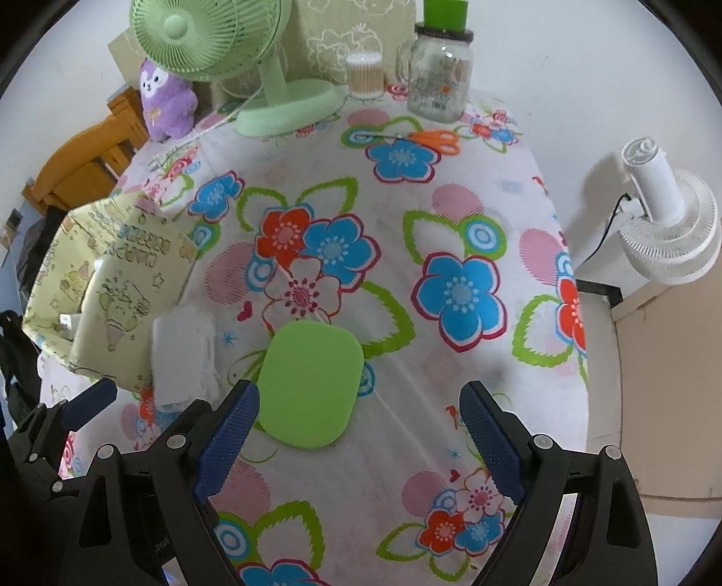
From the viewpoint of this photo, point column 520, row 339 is 0.194 m away.
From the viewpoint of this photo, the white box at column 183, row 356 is 0.178 m away.
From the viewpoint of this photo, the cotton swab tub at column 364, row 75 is 0.298 m away.
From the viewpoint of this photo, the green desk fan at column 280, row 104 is 0.316 m away.
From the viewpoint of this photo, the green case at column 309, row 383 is 0.189 m away.
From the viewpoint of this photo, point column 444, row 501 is 0.155 m away.
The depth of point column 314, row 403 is 0.184 m.
